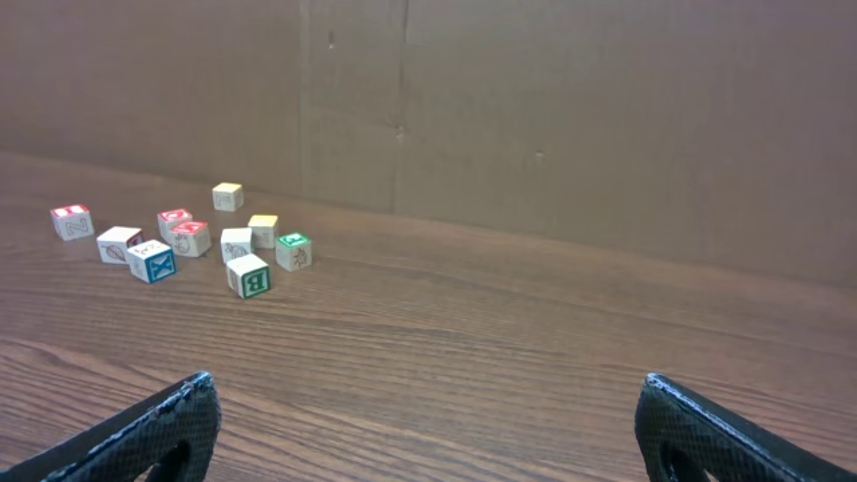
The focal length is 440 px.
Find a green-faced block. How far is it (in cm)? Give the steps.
Position in the image: (291, 251)
Edge pixels: (293, 233), (293, 271)
Apparent span = 271 - 233 = 38 px
Real span ≈ 4.1 cm
Distance from the camera = focal length · real span / apparent span = 440 · 4.1 / 38 = 47.5 cm
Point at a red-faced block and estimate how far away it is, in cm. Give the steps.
Position in the image: (71, 220)
Edge pixels: (68, 206), (76, 237)
Apparent span = √((76 - 68)² + (237 - 206)²) = 32 px
Real span ≈ 3.6 cm
Distance from the camera = focal length · real span / apparent span = 440 · 3.6 / 32 = 49.5 cm
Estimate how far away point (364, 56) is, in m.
0.572
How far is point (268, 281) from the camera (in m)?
0.438
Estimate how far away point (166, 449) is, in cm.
7.7
